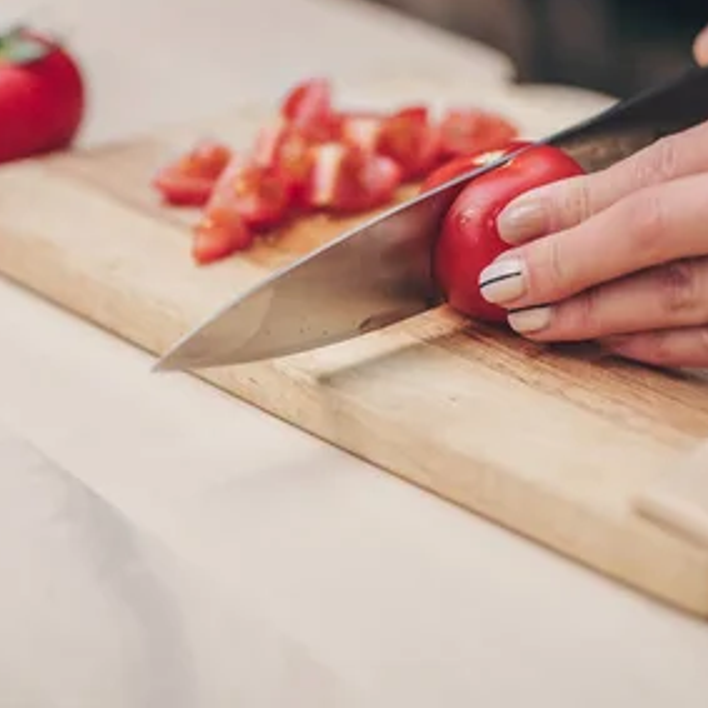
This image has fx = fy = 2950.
As far as I can tell, the knife is 856mm from the camera.
